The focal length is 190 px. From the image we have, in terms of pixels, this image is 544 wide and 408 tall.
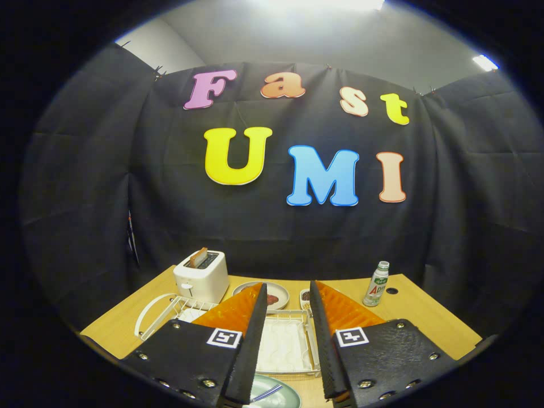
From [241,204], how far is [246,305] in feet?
2.362

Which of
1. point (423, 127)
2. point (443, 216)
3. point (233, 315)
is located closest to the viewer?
point (233, 315)

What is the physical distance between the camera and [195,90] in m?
0.801

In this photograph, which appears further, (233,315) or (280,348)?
(280,348)

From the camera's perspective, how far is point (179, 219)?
800mm

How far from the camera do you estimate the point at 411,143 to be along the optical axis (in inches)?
31.98

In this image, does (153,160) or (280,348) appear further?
(153,160)

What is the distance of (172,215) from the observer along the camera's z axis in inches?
31.47

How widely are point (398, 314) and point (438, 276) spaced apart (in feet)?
1.747

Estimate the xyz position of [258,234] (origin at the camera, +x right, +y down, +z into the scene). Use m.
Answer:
(-0.060, 0.152, 0.808)

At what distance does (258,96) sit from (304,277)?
107.6 cm

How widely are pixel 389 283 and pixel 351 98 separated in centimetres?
110.2

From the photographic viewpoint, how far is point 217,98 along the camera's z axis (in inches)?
31.82

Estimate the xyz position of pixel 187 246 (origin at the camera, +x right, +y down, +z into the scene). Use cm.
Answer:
(-40.6, 22.4, 80.3)

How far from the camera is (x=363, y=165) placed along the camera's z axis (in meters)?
0.823

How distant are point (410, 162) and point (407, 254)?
608mm

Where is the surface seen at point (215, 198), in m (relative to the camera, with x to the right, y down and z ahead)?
(-0.255, -0.032, 0.803)

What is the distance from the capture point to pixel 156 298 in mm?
462

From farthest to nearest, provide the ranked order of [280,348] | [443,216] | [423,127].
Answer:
[423,127], [443,216], [280,348]

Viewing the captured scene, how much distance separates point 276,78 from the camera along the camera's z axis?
31.91 inches

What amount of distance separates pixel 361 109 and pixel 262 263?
1.068 meters

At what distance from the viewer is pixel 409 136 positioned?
2.668 ft

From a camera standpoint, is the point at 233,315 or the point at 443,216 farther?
the point at 443,216
